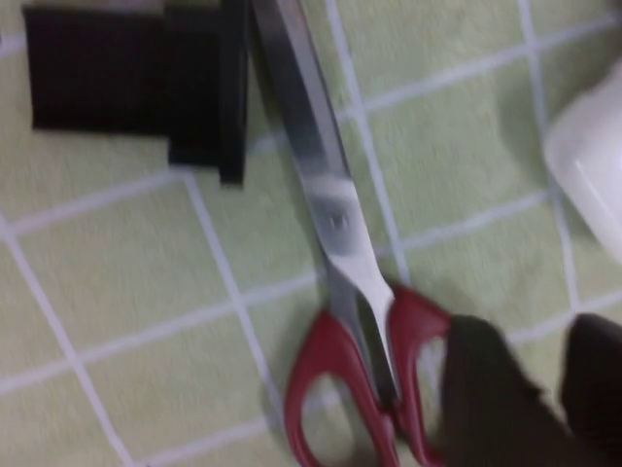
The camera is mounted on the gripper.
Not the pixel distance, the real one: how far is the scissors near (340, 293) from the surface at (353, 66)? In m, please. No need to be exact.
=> 0.06 metres
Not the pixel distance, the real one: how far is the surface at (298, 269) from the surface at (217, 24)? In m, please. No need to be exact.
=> 0.07 metres
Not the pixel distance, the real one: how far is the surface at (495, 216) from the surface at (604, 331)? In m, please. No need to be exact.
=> 0.07 metres
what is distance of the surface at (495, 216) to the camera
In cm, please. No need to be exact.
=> 17 centimetres
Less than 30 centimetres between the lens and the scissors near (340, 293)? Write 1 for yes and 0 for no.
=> 1
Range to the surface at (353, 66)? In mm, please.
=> 150 millimetres
